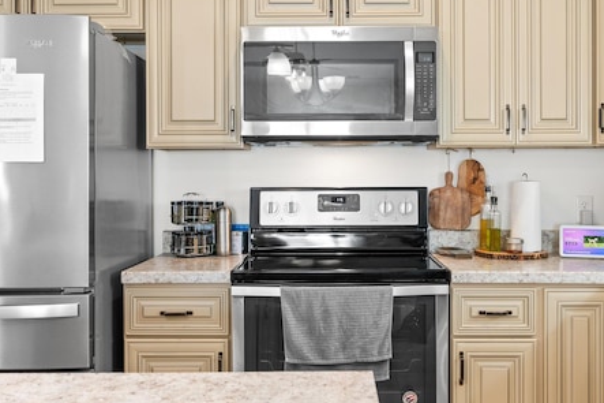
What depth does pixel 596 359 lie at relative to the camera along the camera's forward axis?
7.21 ft

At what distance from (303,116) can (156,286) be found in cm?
89

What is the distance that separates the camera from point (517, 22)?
8.02ft

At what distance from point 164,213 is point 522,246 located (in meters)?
1.67

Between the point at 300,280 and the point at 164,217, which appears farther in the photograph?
the point at 164,217

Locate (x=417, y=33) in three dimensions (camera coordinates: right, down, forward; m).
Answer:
(0.48, -0.69, 2.41)

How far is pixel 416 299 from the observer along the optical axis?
7.35ft

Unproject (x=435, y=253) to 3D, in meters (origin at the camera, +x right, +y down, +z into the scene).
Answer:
(0.61, 0.23, 2.68)

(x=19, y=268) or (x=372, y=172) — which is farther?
(x=372, y=172)

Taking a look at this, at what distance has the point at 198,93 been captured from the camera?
2529 mm

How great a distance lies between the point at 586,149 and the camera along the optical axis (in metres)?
2.76

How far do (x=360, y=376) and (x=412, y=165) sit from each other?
6.26 ft

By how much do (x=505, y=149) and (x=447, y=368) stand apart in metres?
1.10

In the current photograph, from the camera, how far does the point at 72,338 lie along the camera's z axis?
213 cm

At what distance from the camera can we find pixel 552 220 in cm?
279

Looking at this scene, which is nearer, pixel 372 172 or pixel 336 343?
pixel 336 343

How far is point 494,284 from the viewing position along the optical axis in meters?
2.22

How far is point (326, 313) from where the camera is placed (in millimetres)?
2197

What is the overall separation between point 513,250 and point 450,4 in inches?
42.7

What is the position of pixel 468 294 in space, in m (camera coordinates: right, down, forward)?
(0.63, 0.35, 2.23)

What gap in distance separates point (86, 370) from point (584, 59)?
2.29 m
